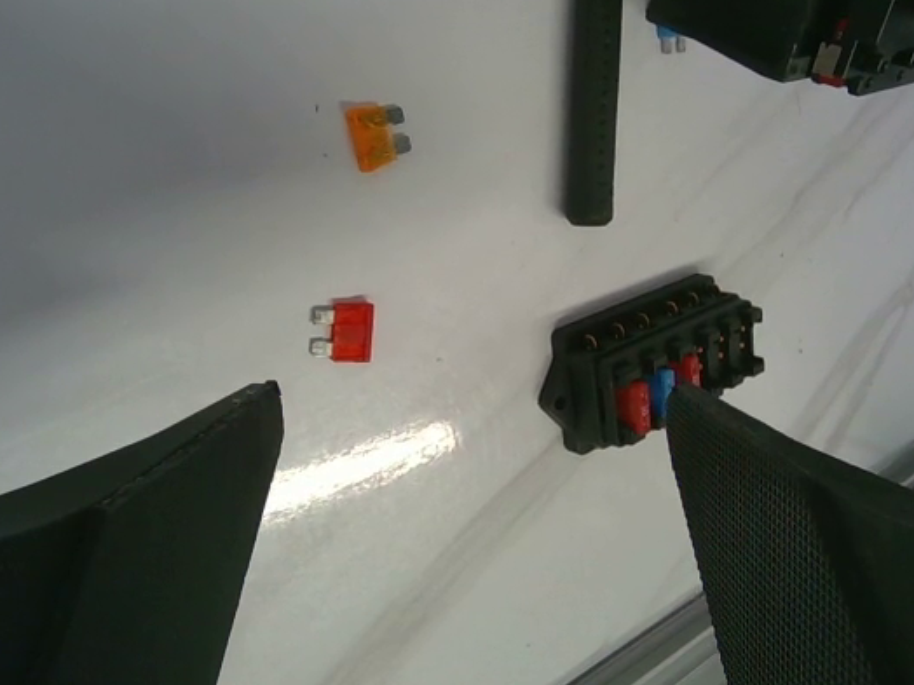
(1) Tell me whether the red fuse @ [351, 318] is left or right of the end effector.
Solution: left
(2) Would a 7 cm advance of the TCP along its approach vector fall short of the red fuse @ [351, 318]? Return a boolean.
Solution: False
